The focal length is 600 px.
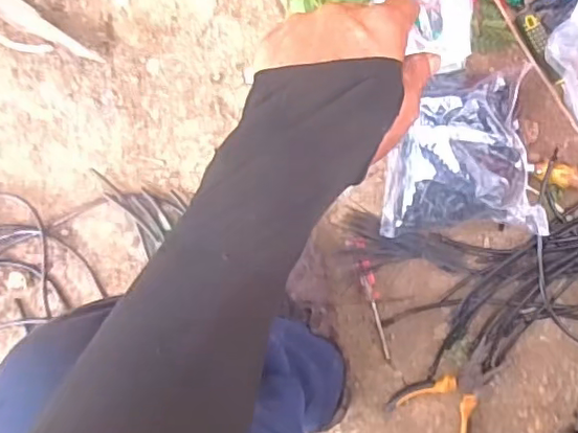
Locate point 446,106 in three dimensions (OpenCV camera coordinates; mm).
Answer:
(186, -129, 675)

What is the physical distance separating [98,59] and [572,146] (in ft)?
2.044

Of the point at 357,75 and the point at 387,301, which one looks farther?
the point at 387,301

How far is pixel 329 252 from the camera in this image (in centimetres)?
75.9

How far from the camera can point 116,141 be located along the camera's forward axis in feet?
2.721

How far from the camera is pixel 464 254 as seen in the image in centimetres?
73.8

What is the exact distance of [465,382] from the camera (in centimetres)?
73.2

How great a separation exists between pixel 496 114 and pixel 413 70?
0.408 metres

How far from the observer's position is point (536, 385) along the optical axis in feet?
2.340

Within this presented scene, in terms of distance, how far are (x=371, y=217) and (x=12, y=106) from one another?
19.26 inches

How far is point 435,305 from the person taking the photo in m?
0.749

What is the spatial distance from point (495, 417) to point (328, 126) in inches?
23.19

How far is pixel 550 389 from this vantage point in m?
0.707

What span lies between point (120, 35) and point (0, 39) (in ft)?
0.504

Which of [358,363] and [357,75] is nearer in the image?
[357,75]

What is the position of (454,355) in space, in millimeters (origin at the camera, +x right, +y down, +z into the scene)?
(208, 171, 737)

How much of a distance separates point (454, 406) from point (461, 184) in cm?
27.3

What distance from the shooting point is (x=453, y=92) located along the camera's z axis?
2.235 feet

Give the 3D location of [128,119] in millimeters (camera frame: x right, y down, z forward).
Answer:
(-199, -129, 830)

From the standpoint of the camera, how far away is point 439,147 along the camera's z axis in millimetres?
680
